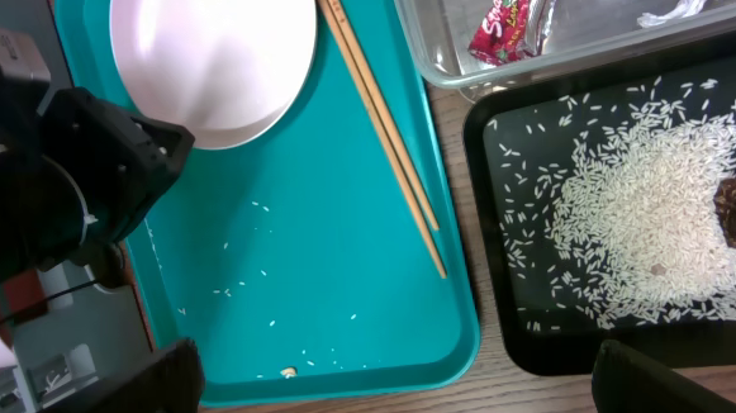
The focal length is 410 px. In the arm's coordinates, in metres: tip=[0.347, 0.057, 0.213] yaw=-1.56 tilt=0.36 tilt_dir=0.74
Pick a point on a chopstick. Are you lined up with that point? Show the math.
Chopstick: at (343, 42)
Where the gripper would land: (467, 212)
Error right in the image ≈ -0.095 m
Error up in the image ≈ 0.123 m
Image right, in the arm's axes = (cos(yaw), sin(yaw)) = (cos(-1.56), sin(-1.56)) = (0.011, -1.000)
Image up, in the arm's axes = (-sin(yaw), cos(yaw)) = (1.000, 0.011)
Move = error right · image right + error up · image up = -0.095 · (0.011, -1.000) + 0.123 · (1.000, 0.011) = (0.122, 0.096) m
Goal = tip + move = (0.347, 0.057) + (0.122, 0.096) = (0.469, 0.153) m
Distance to move = √(0.122² + 0.096²) = 0.155 m
Lined up (within 0.02 m)? 0.155 ≥ 0.02, so no
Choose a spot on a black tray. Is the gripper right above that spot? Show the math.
Black tray: at (696, 343)
Where the gripper would land: (467, 212)
Error right in the image ≈ 0.152 m
Error up in the image ≈ -0.078 m
Image right, in the arm's axes = (cos(yaw), sin(yaw)) = (cos(-1.56), sin(-1.56)) = (0.011, -1.000)
Image up, in the arm's axes = (-sin(yaw), cos(yaw)) = (1.000, 0.011)
Move = error right · image right + error up · image up = 0.152 · (0.011, -1.000) + (-0.078) · (1.000, 0.011) = (-0.076, -0.153) m
Goal = tip + move = (0.347, 0.057) + (-0.076, -0.153) = (0.271, -0.096) m
Distance to move = √((-0.076)² + (-0.153)²) = 0.171 m
Lined up (within 0.02 m)? 0.171 ≥ 0.02, so no
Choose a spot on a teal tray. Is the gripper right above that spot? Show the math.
Teal tray: at (375, 319)
Where the gripper would land: (467, 212)
Error right in the image ≈ -0.071 m
Error up in the image ≈ -0.092 m
Image right, in the arm's axes = (cos(yaw), sin(yaw)) = (cos(-1.56), sin(-1.56)) = (0.011, -1.000)
Image up, in the arm's axes = (-sin(yaw), cos(yaw)) = (1.000, 0.011)
Move = error right · image right + error up · image up = -0.071 · (0.011, -1.000) + (-0.092) · (1.000, 0.011) = (-0.093, 0.070) m
Goal = tip + move = (0.347, 0.057) + (-0.093, 0.070) = (0.254, 0.127) m
Distance to move = √((-0.093)² + 0.070²) = 0.116 m
Lined up (within 0.02 m)? 0.116 ≥ 0.02, so no
